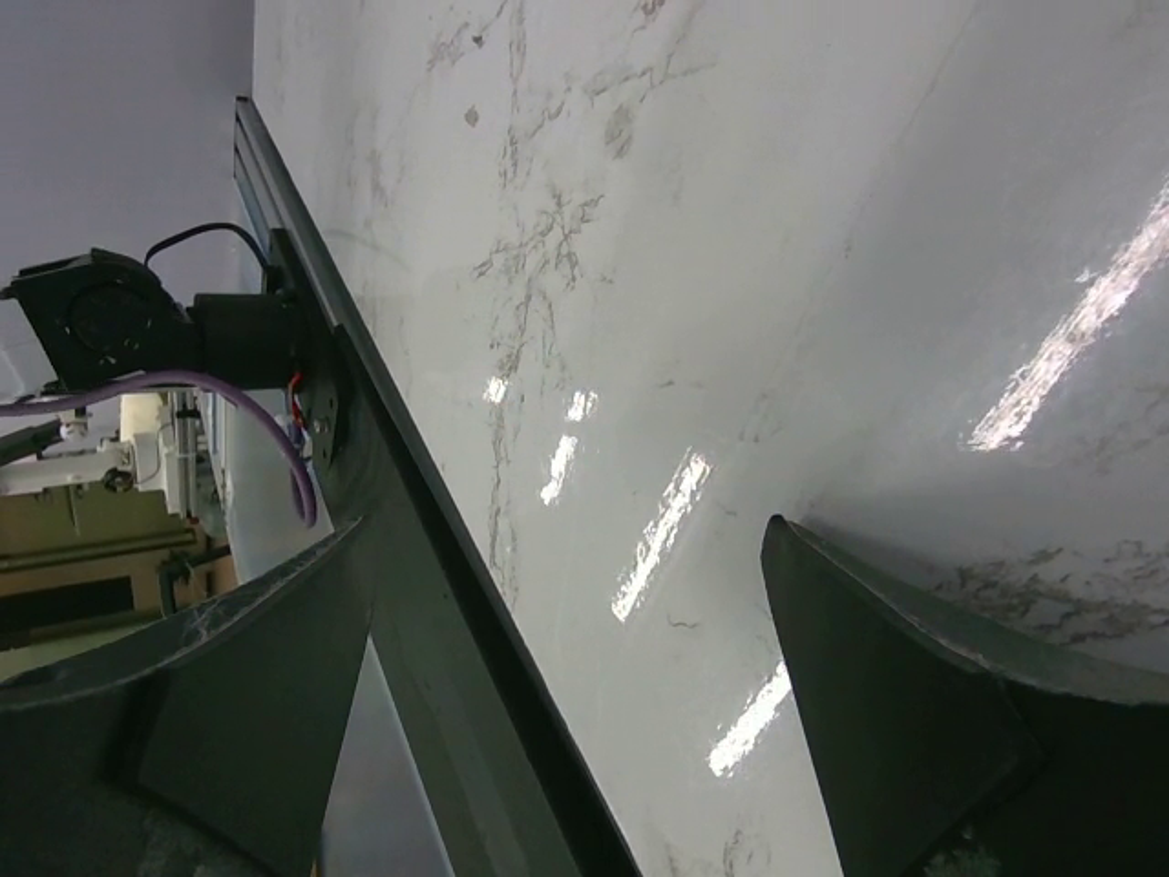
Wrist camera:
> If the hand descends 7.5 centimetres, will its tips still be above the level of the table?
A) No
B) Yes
A
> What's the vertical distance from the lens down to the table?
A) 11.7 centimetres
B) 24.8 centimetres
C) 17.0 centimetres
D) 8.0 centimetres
A
